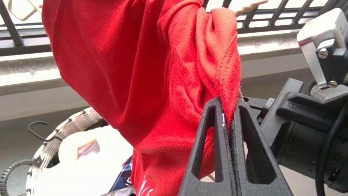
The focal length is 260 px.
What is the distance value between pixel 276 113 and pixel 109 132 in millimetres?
548

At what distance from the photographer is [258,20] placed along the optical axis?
43.00 inches

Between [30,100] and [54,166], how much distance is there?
313mm

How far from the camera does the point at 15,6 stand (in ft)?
2.538

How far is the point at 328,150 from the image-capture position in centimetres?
19.8

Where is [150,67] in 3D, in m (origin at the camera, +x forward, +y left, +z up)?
(0.218, 0.019, 0.025)

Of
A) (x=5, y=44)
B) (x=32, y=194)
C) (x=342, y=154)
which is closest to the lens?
(x=342, y=154)

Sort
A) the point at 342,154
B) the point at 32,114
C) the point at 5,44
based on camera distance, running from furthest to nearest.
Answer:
the point at 32,114 → the point at 5,44 → the point at 342,154

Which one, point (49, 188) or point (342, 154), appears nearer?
point (342, 154)

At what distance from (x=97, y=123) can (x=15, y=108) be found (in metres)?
0.325

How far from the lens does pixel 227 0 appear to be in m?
0.917

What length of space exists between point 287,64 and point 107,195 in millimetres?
1051

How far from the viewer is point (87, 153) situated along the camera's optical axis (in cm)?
69.9

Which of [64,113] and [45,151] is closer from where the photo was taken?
[45,151]

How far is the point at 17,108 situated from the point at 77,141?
0.356 meters

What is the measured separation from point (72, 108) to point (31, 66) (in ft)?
0.740

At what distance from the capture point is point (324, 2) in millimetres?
1164

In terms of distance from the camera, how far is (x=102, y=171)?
65.6 cm

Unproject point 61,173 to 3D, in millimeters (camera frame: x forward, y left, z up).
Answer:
(644, 268, -183)

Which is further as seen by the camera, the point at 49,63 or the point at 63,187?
the point at 49,63

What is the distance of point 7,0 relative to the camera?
2.437ft

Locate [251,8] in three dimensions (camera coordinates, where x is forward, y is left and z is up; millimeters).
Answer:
(992, -300, 345)

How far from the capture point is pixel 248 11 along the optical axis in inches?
39.96
